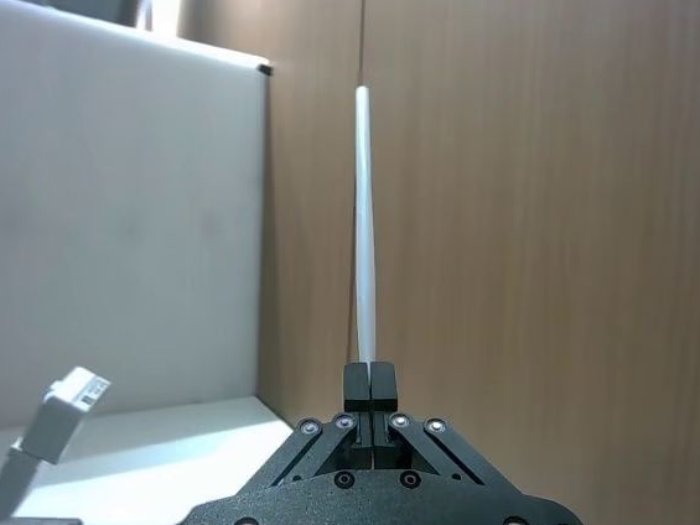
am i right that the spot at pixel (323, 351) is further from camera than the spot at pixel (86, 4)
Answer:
No.
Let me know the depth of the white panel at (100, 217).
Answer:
Somewhere near 816 millimeters.
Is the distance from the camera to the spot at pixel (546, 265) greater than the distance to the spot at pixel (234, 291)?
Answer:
No.
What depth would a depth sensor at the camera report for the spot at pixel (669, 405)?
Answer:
330 millimeters, roughly.
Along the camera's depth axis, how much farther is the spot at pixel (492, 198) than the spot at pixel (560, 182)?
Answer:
About 61 millimeters.
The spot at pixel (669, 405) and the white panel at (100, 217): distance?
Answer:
It comes to 822 millimeters.
